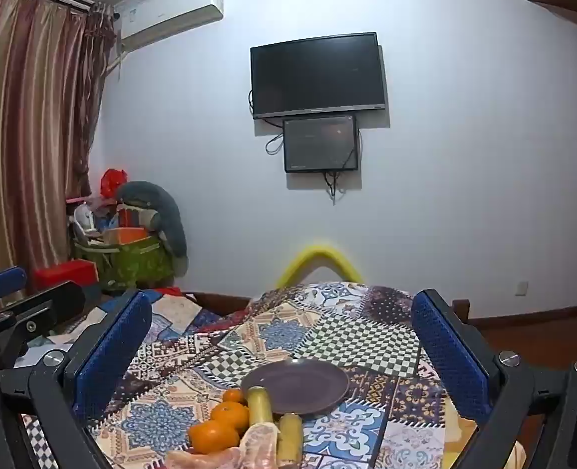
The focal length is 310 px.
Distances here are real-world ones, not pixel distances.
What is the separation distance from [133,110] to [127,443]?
7.143 feet

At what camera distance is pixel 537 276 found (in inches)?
55.61

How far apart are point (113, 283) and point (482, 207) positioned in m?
2.160

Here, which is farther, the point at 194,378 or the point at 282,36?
the point at 282,36

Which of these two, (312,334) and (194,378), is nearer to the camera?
(194,378)

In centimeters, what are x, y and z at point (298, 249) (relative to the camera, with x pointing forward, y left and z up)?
(177.4, -5.6, -8.9)

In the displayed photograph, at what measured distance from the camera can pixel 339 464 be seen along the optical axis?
330mm

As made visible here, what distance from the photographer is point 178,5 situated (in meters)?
1.529

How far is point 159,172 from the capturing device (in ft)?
6.325

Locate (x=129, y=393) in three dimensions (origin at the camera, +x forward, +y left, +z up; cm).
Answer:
(48.1, 30.1, -31.4)

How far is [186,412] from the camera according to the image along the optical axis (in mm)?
438

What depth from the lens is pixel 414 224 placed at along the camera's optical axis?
156.7 centimetres

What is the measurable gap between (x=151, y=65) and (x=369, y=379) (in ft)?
7.383

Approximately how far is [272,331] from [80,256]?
163.4cm

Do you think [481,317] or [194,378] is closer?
[194,378]

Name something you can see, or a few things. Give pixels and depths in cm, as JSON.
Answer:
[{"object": "dark purple plate", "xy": [296, 387], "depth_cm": 52.8}]

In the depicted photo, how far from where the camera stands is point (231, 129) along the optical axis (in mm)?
1737

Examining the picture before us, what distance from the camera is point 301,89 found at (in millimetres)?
1511
